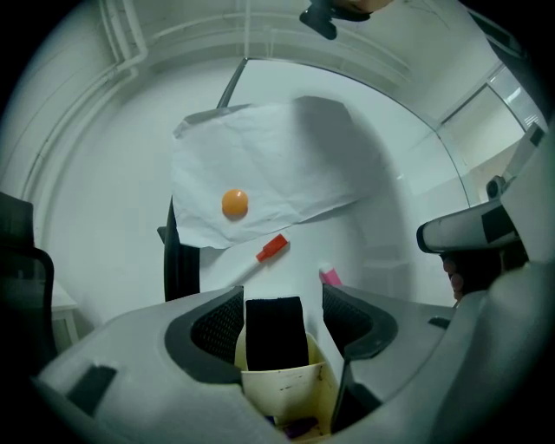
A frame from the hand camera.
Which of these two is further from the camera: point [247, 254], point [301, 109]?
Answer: point [301, 109]
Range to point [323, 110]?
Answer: 7.3 in
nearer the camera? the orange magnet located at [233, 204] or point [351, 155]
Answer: the orange magnet located at [233, 204]
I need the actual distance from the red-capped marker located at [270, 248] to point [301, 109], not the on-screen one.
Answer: 9.1 in
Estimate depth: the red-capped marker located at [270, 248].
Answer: 5.1 in
